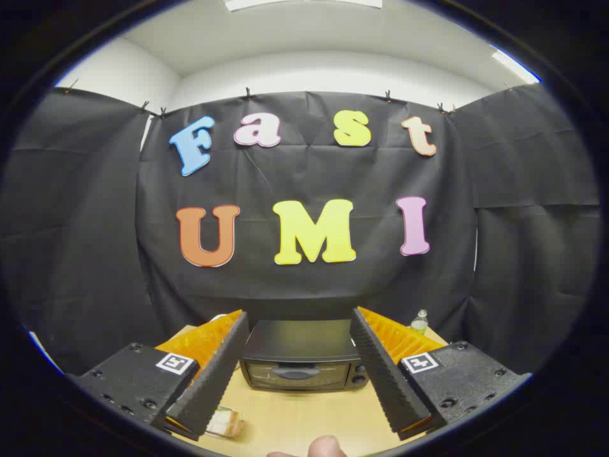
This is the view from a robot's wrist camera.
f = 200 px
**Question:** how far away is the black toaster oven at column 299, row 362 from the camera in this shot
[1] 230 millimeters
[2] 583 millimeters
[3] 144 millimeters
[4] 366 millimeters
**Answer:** 4

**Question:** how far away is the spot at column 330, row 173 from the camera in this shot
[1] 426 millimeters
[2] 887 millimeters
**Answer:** 2

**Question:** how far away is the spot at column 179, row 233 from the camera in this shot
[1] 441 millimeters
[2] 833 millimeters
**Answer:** 2

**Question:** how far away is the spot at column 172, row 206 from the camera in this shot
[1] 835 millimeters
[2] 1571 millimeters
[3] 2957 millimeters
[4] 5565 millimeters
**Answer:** 1

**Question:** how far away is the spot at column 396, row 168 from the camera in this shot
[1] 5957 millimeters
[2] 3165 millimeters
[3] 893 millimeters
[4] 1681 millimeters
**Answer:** 3

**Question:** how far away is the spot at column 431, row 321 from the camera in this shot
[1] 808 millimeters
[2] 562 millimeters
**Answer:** 1

